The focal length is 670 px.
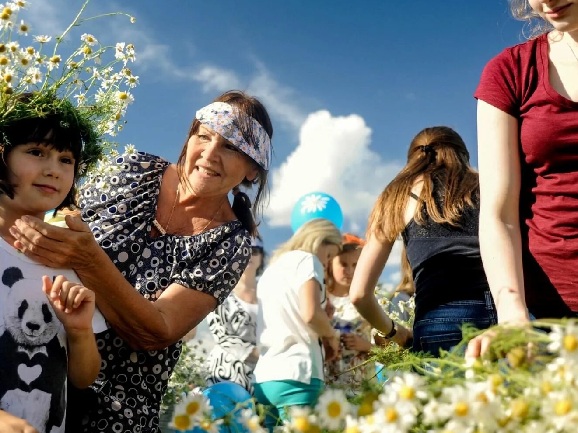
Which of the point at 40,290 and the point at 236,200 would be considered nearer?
the point at 40,290

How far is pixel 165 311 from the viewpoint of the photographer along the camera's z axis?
7.19 ft

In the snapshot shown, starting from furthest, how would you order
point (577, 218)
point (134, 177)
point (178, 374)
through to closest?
point (178, 374) → point (134, 177) → point (577, 218)

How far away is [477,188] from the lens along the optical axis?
291 cm

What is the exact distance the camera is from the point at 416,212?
2.92 metres

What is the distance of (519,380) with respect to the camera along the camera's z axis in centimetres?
85

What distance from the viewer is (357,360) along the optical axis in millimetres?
5485

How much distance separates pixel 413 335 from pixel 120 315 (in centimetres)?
127

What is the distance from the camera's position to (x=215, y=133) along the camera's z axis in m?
2.59

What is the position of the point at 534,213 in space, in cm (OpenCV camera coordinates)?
(65, -1, 180)

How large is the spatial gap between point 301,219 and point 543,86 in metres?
6.21

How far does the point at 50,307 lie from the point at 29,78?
0.79 m

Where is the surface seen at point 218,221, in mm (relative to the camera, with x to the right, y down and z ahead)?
(-276, 19, 2598)

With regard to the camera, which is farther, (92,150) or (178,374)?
(178,374)

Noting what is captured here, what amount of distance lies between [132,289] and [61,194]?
0.40 m

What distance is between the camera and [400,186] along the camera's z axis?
10.00ft

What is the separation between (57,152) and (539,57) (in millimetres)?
1471

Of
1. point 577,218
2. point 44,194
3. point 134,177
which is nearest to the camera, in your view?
point 577,218

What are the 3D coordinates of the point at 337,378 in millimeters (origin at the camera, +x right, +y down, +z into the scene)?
(379, 1284, 5337)

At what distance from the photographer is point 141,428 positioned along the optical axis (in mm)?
2213

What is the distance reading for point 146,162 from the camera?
2.58 m

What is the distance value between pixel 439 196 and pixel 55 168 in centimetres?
161
